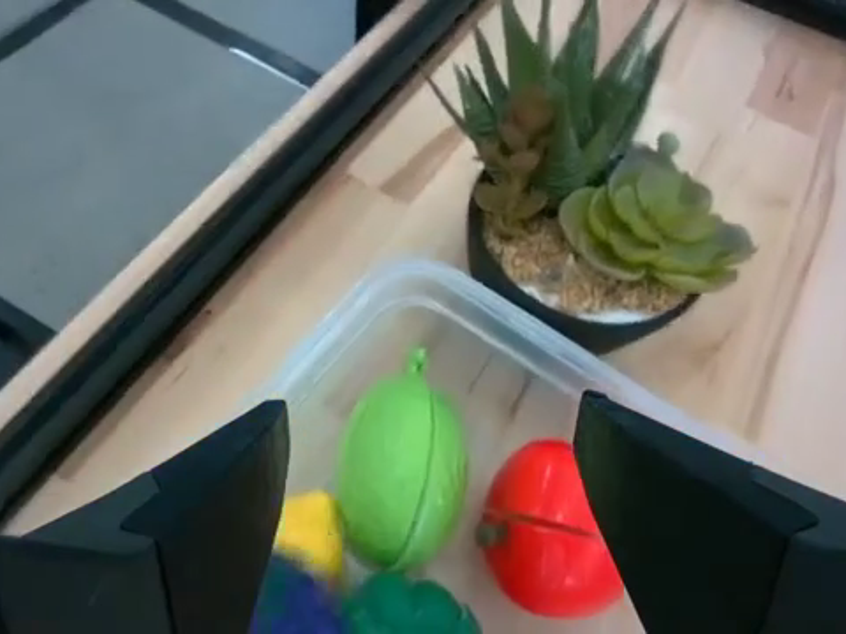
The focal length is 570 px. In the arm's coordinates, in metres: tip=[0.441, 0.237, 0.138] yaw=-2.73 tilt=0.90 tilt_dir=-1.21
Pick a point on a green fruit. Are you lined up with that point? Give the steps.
Green fruit: pixel (402, 467)
Spot straight below the gripper: (388, 528)
Error right in the picture: about 0.005 m
Error up in the picture: about 0.019 m
Picture right, in the arm's axes = (cos(yaw), sin(yaw)) = (cos(-2.73), sin(-2.73)) = (-0.916, -0.400)
Picture up, in the arm's axes = (-sin(yaw), cos(yaw)) = (0.400, -0.916)
Move = error right * picture right + error up * picture up = 0.005 * (-0.916, -0.400) + 0.019 * (0.400, -0.916) = (0.003, -0.019) m
Target = tip + move = (0.441, 0.237) + (0.003, -0.019) = (0.444, 0.218) m
Distance to move = sqrt(0.003^2 + (-0.019)^2) = 0.019 m
Lined up (within 0.02 m)? 0.019 < 0.02, so yes
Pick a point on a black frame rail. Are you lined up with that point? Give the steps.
Black frame rail: pixel (159, 300)
Spot straight below the gripper: (388, 528)
Error right in the picture: about -0.098 m
Error up in the picture: about 0.098 m
Picture right, in the arm's axes = (cos(yaw), sin(yaw)) = (cos(-2.73), sin(-2.73)) = (-0.916, -0.400)
Picture up, in the arm's axes = (-sin(yaw), cos(yaw)) = (0.400, -0.916)
Move = error right * picture right + error up * picture up = -0.098 * (-0.916, -0.400) + 0.098 * (0.400, -0.916) = (0.129, -0.051) m
Target = tip + move = (0.441, 0.237) + (0.129, -0.051) = (0.570, 0.186) m
Distance to move = sqrt(0.129^2 + (-0.051)^2) = 0.139 m
Lined up (within 0.02 m)? 0.139 >= 0.02, so no
